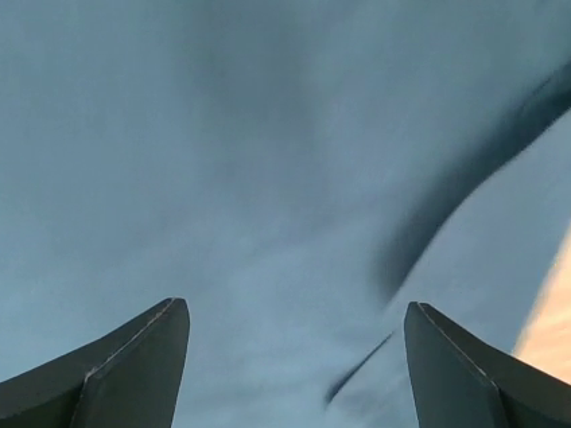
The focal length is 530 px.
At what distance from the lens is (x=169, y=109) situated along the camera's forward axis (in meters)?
0.232

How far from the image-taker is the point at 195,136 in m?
0.236

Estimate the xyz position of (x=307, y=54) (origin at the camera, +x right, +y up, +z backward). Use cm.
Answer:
(0.9, 6.5, -21.9)

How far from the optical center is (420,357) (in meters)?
0.127

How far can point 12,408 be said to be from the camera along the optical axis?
6.7cm

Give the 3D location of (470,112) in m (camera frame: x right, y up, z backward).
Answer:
(0.078, 0.043, -0.223)

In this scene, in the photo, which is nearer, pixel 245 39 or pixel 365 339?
pixel 245 39

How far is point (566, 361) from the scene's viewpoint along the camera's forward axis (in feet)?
0.869

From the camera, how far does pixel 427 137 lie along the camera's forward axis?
0.228 m

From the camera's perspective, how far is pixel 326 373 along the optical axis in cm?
27.9

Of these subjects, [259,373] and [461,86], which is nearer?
[461,86]

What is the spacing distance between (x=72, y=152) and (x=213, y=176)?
0.065 m

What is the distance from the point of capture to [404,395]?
11.02 inches

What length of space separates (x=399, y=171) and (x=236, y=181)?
7.3 centimetres

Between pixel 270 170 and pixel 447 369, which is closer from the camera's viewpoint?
pixel 447 369

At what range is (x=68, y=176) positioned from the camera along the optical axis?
0.247 metres

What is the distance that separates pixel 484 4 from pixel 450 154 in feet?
0.197

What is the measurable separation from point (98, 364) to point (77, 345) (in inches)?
8.35

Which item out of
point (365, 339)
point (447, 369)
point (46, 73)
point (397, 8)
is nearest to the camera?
point (447, 369)

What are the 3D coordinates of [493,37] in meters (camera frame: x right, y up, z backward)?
(0.083, 0.070, -0.211)

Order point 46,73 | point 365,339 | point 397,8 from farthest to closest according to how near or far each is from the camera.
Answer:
point 365,339
point 46,73
point 397,8

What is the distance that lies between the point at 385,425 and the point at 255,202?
150 mm

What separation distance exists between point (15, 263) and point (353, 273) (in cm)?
16.9
